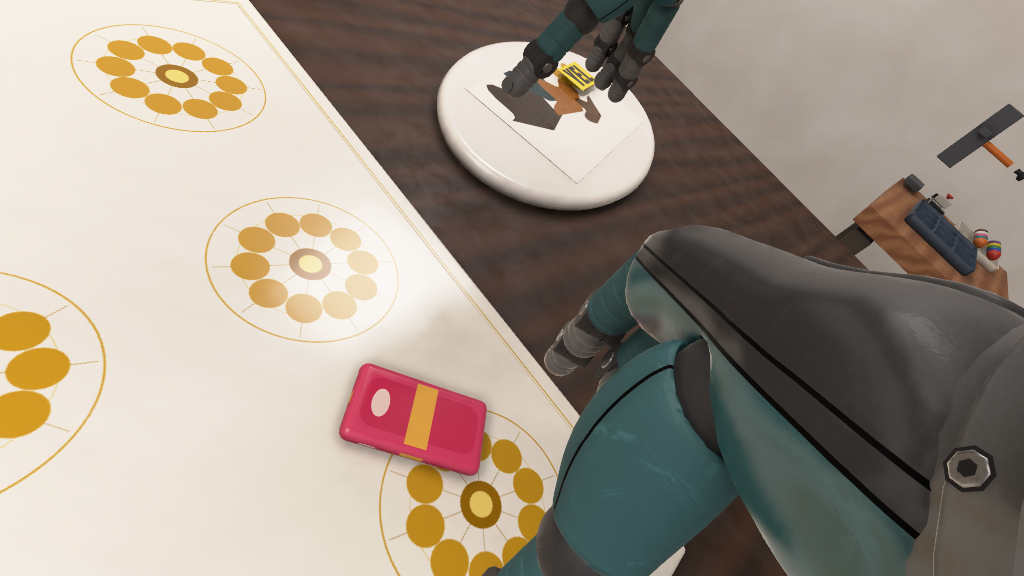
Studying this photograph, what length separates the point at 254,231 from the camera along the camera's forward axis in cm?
36.9

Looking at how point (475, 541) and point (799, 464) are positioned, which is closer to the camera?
point (799, 464)

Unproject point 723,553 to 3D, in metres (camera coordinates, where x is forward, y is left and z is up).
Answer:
(0.411, -0.173, -0.217)

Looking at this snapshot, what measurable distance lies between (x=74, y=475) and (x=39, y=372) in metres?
0.059

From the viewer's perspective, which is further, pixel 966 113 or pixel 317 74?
pixel 966 113

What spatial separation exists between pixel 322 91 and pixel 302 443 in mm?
370

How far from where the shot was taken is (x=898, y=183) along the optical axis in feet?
4.975

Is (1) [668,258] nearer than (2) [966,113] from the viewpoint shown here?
Yes

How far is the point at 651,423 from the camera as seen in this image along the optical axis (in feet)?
0.279

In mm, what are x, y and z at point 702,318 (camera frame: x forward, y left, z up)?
(90, -34, -5)

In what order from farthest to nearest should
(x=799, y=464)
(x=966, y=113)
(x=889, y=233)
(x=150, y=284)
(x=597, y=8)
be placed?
(x=966, y=113) → (x=889, y=233) → (x=150, y=284) → (x=597, y=8) → (x=799, y=464)

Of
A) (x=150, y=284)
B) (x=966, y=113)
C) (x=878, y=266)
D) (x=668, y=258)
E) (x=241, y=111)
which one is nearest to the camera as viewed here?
(x=668, y=258)

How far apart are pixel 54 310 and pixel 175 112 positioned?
194 mm

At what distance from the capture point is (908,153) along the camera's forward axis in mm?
2011

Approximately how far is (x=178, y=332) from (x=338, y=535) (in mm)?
154

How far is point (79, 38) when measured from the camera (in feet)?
1.298

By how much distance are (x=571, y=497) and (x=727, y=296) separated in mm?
48

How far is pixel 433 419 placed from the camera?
0.335 meters

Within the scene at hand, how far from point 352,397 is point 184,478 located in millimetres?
95

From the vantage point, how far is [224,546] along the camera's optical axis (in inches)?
9.95

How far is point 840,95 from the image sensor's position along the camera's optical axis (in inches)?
83.01

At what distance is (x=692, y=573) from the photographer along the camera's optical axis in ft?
1.266

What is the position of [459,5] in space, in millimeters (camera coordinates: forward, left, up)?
(807, 84, 453)
